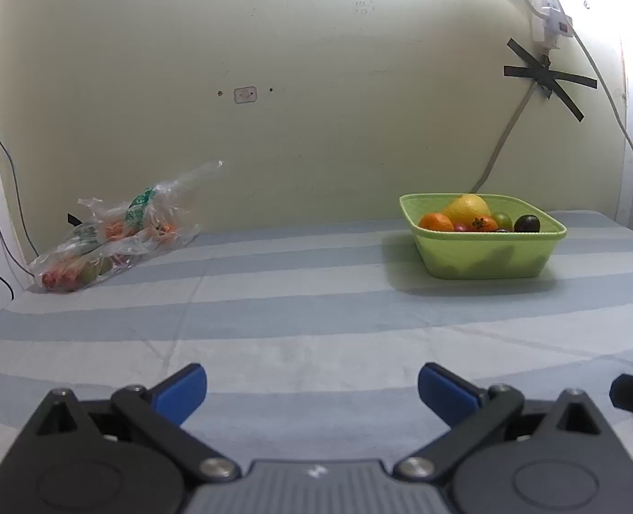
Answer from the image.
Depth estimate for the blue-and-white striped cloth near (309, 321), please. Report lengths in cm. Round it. Approximately 28 centimeters.
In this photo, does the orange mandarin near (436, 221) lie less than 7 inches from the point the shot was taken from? no
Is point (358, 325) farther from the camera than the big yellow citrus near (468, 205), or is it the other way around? The big yellow citrus near (468, 205), I'd say.
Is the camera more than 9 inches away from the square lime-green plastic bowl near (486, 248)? yes
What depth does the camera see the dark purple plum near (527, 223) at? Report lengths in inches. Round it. About 12 inches.
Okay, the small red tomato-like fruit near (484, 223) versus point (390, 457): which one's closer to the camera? Point (390, 457) is the nearer one.
